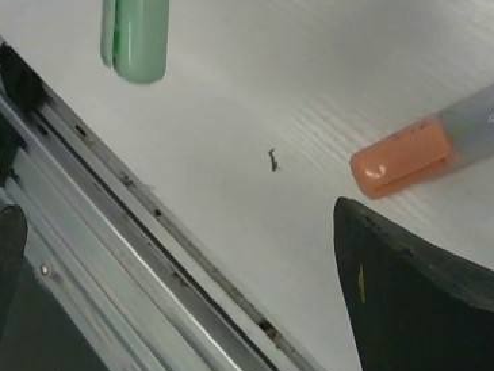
> to reach the orange cap at (408, 157) do the jaws go right? True or false?
True
> How far away along the pointing direction is the orange cap at (408, 157) from the gripper fingertips? In inches, please. A rough figure will do. Digits only.
2
